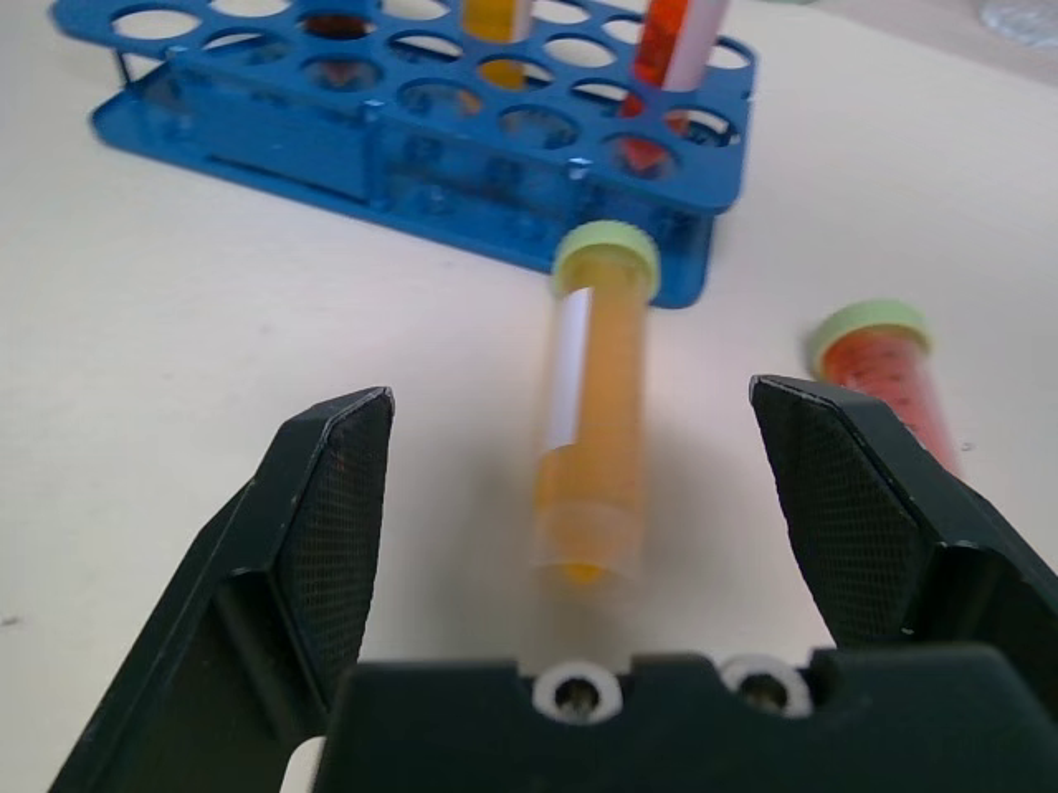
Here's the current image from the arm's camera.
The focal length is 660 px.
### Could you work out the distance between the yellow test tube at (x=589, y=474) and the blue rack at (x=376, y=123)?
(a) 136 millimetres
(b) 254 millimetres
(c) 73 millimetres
a

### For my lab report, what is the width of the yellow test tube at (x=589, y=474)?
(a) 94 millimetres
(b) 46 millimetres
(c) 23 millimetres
c

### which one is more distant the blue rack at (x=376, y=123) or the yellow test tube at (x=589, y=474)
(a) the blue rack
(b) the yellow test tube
a

